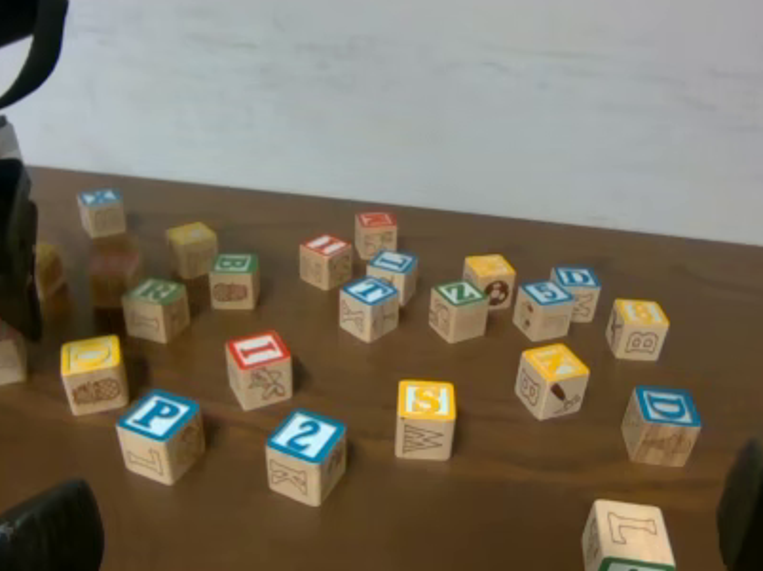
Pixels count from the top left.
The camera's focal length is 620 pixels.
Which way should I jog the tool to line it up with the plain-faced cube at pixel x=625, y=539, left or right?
right

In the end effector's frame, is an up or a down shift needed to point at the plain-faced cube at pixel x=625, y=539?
down

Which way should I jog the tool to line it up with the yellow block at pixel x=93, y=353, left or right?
left

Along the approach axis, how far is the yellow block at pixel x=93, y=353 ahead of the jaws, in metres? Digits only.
0.228

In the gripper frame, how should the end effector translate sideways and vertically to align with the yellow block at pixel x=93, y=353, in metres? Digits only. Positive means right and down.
(-0.175, 0.093)

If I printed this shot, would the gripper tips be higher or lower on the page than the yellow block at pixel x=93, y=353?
Lower.

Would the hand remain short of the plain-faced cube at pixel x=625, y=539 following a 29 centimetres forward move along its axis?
Nope.

